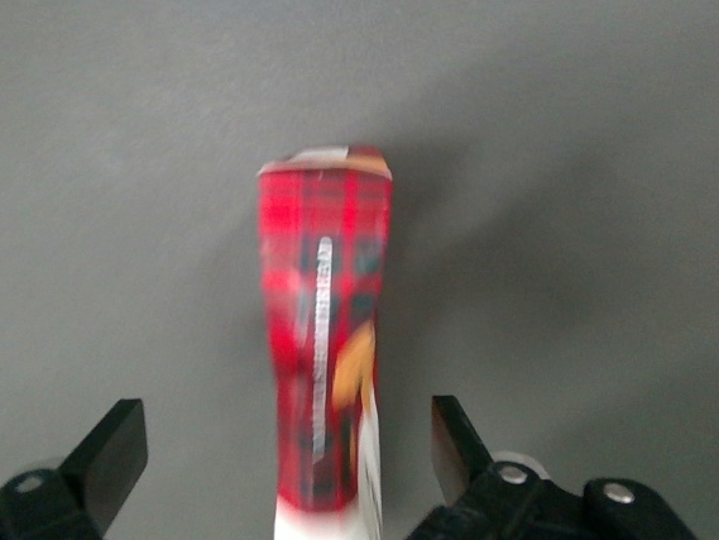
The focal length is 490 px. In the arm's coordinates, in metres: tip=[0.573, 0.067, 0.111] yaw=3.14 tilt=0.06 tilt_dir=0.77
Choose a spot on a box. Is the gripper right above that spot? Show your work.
Box: at (326, 364)
Where the gripper would land: (284, 400)
Gap right in the image ≈ 0.015 m
Gap up in the image ≈ 0.014 m
Image right, in the arm's axes = (cos(yaw), sin(yaw)) = (cos(3.14), sin(3.14)) = (-1.000, 0.002)
Image up, in the arm's axes = (-sin(yaw), cos(yaw)) = (-0.002, -1.000)
Move = gap right × image right + gap up × image up = 0.015 × (-1.000, 0.002) + 0.014 × (-0.002, -1.000) = (-0.015, -0.014) m
Goal = tip + move = (0.573, 0.067) + (-0.015, -0.014) = (0.558, 0.053) m
Distance to move = √((-0.015)² + (-0.014)²) = 0.021 m
Lined up (within 0.02 m)? 0.021 ≥ 0.02, so no
